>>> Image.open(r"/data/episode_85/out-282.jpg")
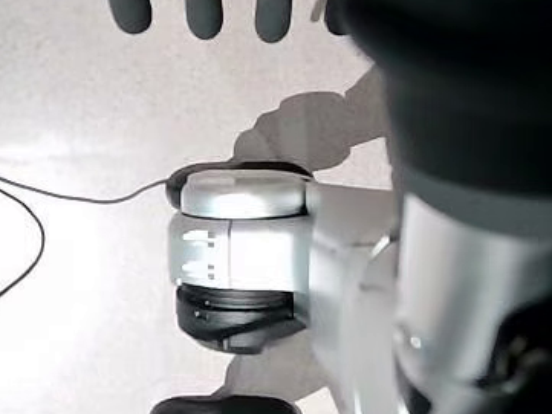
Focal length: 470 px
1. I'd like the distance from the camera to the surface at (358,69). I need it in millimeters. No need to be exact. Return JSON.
{"estimate_mm": 684}
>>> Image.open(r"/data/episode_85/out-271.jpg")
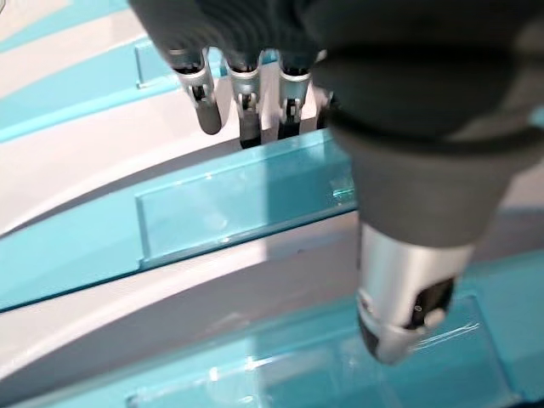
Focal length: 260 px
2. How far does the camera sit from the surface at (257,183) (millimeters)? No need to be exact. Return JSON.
{"estimate_mm": 138}
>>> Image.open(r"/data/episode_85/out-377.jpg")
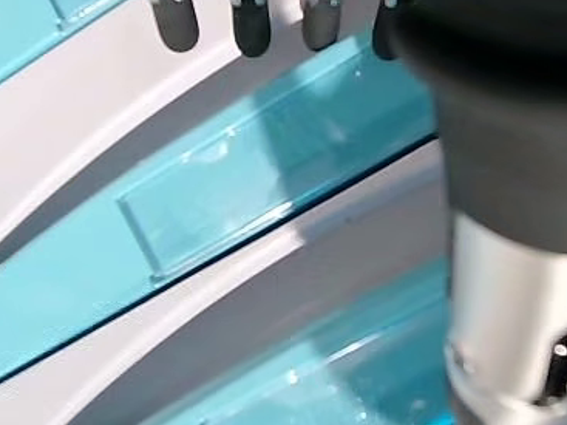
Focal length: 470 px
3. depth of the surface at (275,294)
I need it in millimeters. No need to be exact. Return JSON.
{"estimate_mm": 182}
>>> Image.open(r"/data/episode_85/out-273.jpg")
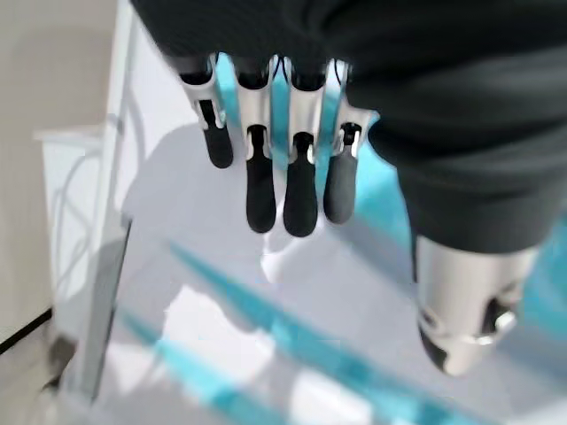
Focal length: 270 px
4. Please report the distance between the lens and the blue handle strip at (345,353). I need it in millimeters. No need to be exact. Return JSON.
{"estimate_mm": 180}
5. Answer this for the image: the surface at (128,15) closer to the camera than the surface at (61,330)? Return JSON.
{"estimate": true}
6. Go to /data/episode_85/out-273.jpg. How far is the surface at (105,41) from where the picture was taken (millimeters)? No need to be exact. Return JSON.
{"estimate_mm": 400}
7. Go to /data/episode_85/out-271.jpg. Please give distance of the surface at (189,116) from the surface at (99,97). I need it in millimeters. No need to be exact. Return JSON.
{"estimate_mm": 72}
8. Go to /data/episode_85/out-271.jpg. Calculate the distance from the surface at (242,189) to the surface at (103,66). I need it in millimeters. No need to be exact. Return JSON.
{"estimate_mm": 169}
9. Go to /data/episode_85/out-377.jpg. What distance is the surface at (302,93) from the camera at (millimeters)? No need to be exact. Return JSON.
{"estimate_mm": 181}
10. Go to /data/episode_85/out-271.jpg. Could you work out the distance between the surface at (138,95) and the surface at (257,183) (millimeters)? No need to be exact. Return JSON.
{"estimate_mm": 130}
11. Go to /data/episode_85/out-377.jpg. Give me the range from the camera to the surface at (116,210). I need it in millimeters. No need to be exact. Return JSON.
{"estimate_mm": 194}
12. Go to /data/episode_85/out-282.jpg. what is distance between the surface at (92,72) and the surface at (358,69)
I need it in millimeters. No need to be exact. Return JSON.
{"estimate_mm": 370}
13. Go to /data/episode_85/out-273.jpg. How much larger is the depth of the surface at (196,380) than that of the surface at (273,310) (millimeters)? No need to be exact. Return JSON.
{"estimate_mm": 48}
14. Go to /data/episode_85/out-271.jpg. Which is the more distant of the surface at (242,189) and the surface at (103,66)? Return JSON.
{"estimate": "surface at (103,66)"}
